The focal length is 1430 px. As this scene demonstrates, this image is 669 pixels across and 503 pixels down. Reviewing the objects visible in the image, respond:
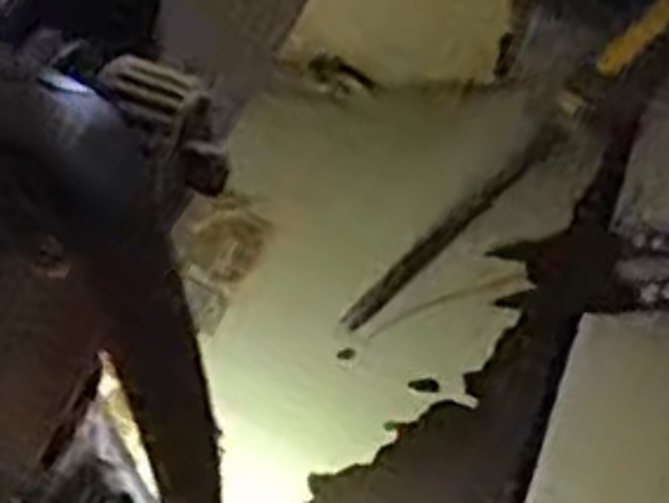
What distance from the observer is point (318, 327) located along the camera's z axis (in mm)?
369

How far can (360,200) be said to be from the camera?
1.304ft

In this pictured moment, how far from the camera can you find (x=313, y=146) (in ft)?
1.34

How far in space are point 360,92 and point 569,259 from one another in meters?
0.08

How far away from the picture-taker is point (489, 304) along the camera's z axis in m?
0.38

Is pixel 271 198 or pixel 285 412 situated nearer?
pixel 285 412

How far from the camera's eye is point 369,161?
1.330 feet

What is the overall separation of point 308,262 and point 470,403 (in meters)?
0.06

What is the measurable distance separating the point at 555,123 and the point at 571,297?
0.05 metres

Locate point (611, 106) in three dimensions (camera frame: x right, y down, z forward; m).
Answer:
(0.075, -0.040, 0.403)

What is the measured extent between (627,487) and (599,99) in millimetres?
113

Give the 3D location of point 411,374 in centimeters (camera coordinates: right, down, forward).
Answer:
(1.9, 3.1, 36.3)

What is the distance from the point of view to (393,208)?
0.40m

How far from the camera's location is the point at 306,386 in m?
0.36

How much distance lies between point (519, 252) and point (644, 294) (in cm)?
3.3

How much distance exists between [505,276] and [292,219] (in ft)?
0.19

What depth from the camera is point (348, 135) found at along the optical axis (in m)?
0.41

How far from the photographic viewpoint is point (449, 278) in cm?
37.7

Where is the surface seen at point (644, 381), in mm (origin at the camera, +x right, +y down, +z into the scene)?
(75, 32, 362)

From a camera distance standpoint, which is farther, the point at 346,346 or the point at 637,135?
the point at 637,135
